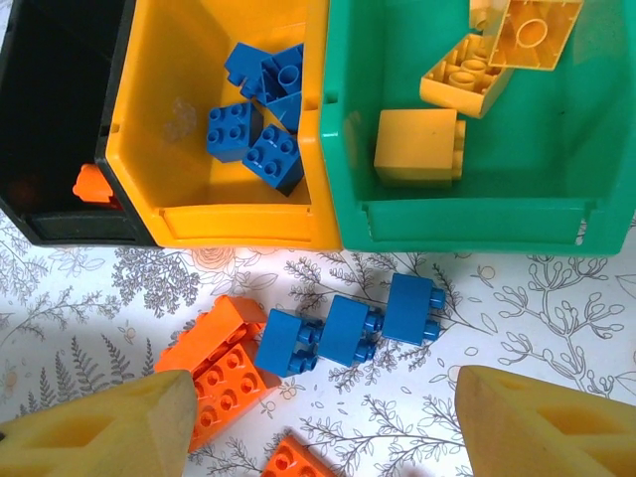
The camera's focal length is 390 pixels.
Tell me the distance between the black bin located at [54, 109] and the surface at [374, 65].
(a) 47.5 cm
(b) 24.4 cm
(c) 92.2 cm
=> b
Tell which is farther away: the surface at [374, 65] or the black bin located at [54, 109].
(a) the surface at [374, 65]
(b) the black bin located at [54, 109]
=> b
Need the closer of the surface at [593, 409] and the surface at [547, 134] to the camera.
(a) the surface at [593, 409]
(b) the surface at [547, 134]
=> a
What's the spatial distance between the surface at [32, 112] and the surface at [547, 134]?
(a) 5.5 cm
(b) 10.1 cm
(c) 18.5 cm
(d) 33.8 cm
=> d
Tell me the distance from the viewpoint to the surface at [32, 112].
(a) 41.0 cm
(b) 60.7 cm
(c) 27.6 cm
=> c
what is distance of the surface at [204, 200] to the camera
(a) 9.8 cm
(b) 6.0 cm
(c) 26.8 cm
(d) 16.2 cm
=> c
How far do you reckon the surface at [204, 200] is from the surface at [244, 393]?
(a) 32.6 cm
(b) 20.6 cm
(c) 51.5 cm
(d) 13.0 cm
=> d
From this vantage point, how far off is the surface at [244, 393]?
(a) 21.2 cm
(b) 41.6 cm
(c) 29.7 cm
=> a
